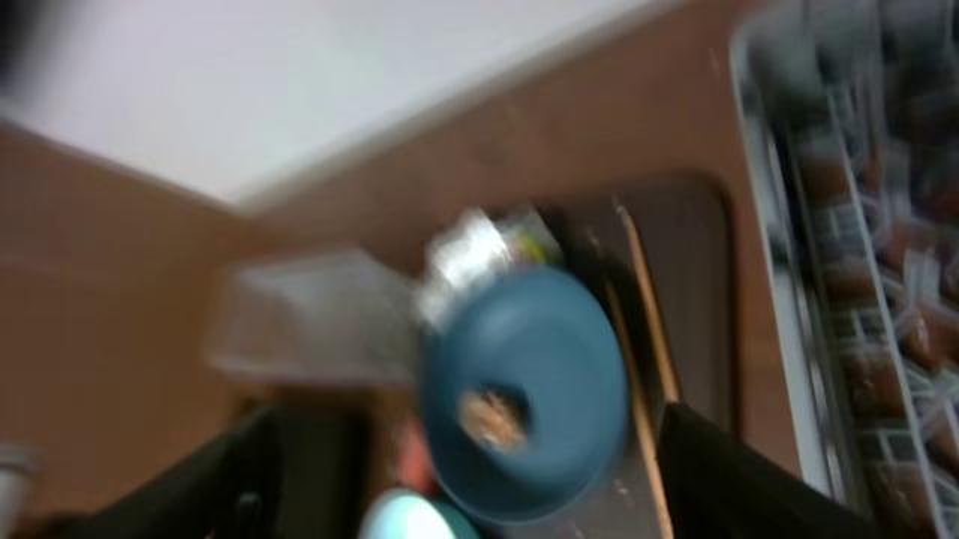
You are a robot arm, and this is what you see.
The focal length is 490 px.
### State whether the dark-blue bowl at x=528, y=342 appears left or right of the gripper.
Right

### From the tips of the fingers, how far forward along the approach axis is the dark-blue bowl (m)?
About 0.300m

